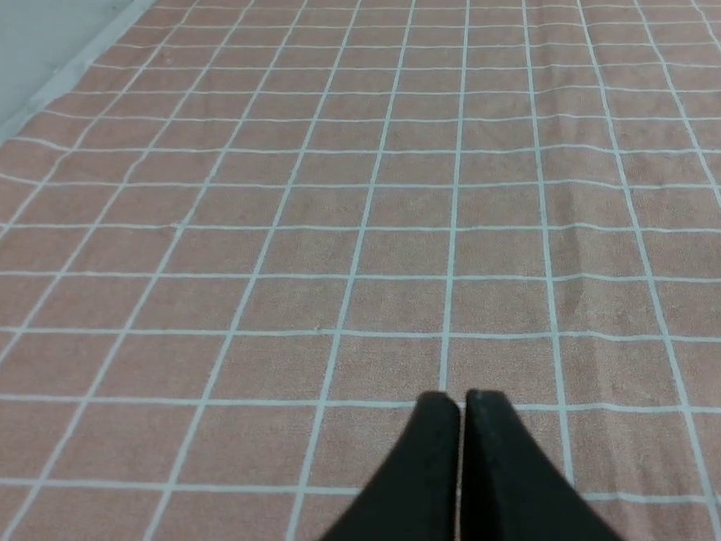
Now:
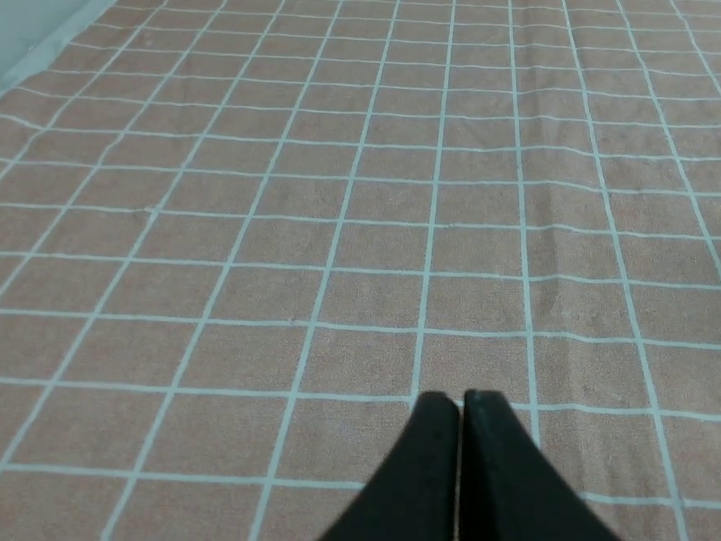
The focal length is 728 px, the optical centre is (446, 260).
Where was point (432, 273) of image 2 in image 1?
[456, 277]
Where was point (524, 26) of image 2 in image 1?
[539, 25]
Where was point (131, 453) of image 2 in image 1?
[165, 465]
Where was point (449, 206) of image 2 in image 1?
[470, 209]
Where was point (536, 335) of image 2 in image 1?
[561, 335]
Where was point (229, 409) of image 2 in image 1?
[259, 419]
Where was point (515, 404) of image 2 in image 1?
[541, 405]
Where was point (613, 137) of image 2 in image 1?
[633, 132]
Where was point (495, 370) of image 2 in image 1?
[521, 372]
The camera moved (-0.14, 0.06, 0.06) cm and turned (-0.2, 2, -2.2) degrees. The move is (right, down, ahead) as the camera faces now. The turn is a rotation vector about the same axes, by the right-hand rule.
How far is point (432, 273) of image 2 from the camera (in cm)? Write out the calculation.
In image 1: (456, 277)
Lens distortion: small
Without the rotation = (456, 277) rotated by (0.2, -2, 2.2) degrees = (430, 274)
Disparity in x = 430 - 432 = -2 px, too small to triangulate
Estimated depth ≈ 35.6 cm
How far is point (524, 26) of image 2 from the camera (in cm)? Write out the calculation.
In image 1: (539, 25)
Lens distortion: small
Without the rotation = (539, 25) rotated by (0.2, -2, 2.2) degrees = (522, 26)
Disparity in x = 522 - 524 = -2 px, too small to triangulate
Estimated depth ≈ 60.4 cm
